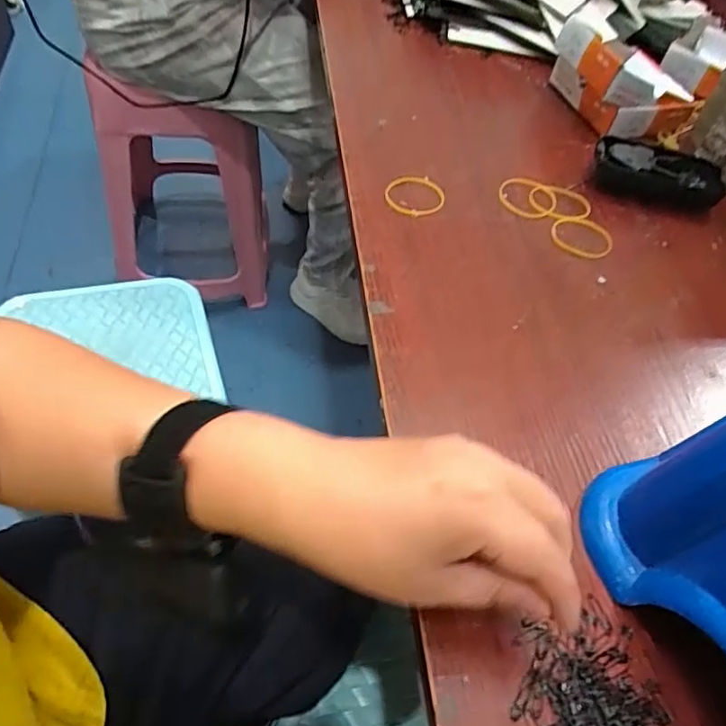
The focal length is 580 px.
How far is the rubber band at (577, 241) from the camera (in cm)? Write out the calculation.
Edge pixels: (552, 223), (610, 252)
Actual size ~ 5.2 cm
Size in the image = sqrt((610 - 552)**2 + (252 - 223)**2) = 65 px
Depth = focal length * actual size / size in the image = 580 * 5.2 / 65 = 46.4 cm
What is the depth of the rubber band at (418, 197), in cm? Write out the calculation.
Edge pixels: (384, 197), (445, 197)
Actual size ~ 4.9 cm
Size in the image = 445 - 384 = 61 px
Depth = focal length * actual size / size in the image = 580 * 4.9 / 61 = 46.6 cm
